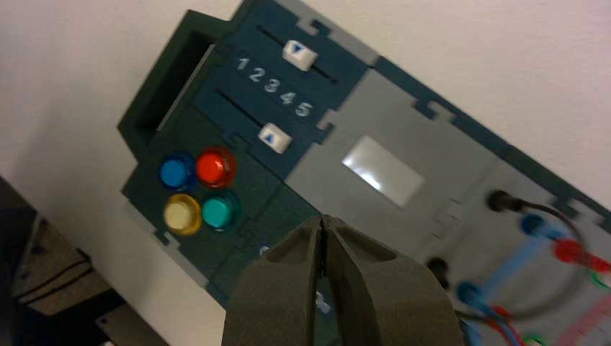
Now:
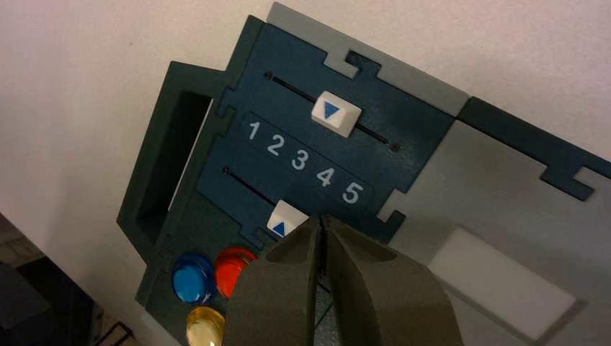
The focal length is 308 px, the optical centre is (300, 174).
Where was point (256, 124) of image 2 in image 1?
[244, 59]
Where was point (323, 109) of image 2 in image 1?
[291, 47]
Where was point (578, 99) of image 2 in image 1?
[454, 87]
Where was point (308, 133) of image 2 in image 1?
[280, 67]
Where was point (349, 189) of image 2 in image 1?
[300, 107]
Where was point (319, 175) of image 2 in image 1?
[282, 96]
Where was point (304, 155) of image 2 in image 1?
[274, 82]
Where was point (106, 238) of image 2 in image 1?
[80, 169]
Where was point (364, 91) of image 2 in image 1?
[318, 45]
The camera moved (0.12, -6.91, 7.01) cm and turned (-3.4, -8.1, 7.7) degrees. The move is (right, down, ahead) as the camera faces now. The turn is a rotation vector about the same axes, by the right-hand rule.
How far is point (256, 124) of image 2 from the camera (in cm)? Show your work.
Match in image 1: (244, 59)
Lens distortion: small
Without the rotation = (244, 59) rotated by (3.4, 8.1, -7.7) degrees = (271, 46)
Disparity in y = 46 - 124 = -78 px
Pixels from centre = 46 - 174 = -128 px
Depth = (focal length · move down - pixels from centre · move ahead) / disparity = (308 · (-6.91) - (-128) · 7.01) / (-78) = (-2128.28 - (-897.28)) / (-78) = -1231 / (-78) = 15.8 cm
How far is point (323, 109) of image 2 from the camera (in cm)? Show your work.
Match in image 1: (291, 47)
Lens distortion: small
Without the rotation = (291, 47) rotated by (3.4, 8.1, -7.7) degrees = (316, 24)
Disparity in y = 24 - 109 = -85 px
Pixels from centre = 24 - 174 = -150 px
Depth = (focal length · move down - pixels from centre · move ahead) / disparity = (308 · (-6.91) - (-150) · 7.01) / (-85) = (-2128.28 - (-1051.5)) / (-85) = -1076.78 / (-85) = 12.7 cm
